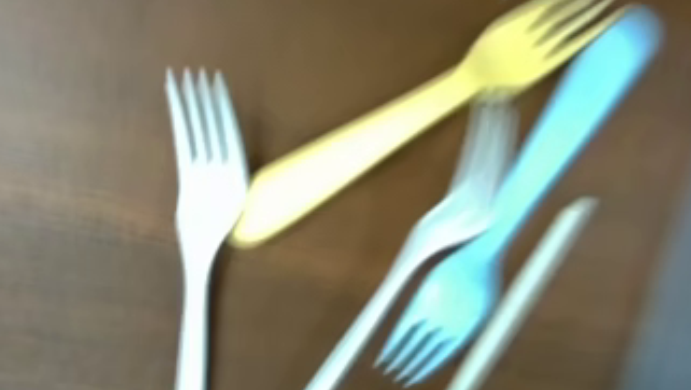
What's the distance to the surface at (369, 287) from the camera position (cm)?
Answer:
Estimated at 26.2cm.
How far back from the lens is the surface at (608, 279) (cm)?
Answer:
Looks like 27.2cm.
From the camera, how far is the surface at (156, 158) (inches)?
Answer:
I'd estimate 10.1in.
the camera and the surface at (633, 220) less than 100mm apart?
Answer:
no
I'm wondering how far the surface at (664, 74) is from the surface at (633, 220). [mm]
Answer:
~57mm
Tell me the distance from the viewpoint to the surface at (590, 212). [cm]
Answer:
Somewhere near 27.2cm.
